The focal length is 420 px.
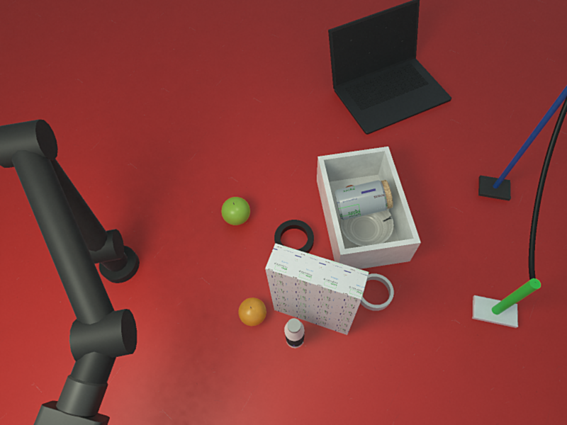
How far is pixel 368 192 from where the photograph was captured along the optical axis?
1075 mm

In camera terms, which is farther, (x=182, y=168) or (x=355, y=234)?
(x=182, y=168)

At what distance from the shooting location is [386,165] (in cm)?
116.4

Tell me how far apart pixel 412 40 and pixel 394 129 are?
1.122ft

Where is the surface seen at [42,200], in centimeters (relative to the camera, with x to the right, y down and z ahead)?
(-41.7, -2.0, 72.1)

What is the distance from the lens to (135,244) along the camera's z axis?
46.71 inches

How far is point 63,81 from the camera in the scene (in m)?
1.52

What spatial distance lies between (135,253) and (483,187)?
1.01 metres

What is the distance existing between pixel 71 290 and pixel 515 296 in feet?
2.95

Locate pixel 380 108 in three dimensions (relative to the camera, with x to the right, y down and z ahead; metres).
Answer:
(0.322, -0.346, 1.379)

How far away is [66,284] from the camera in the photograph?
69.8cm

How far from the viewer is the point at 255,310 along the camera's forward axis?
1.02 meters

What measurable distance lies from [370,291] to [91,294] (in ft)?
2.23

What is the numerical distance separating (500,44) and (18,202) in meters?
1.72

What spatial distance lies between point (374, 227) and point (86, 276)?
29.73 inches

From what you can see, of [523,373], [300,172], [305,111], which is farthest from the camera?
[305,111]

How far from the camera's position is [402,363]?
1.00 m

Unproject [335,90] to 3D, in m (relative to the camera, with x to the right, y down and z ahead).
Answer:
(0.178, -0.419, 1.427)

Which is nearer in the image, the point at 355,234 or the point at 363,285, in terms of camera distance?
the point at 363,285

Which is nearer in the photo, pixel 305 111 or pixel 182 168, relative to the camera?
pixel 182 168

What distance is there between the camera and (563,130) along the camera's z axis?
51.86 inches

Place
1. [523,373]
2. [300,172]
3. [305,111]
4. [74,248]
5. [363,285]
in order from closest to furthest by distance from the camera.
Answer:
[74,248] → [363,285] → [523,373] → [300,172] → [305,111]

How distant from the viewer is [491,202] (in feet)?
3.95
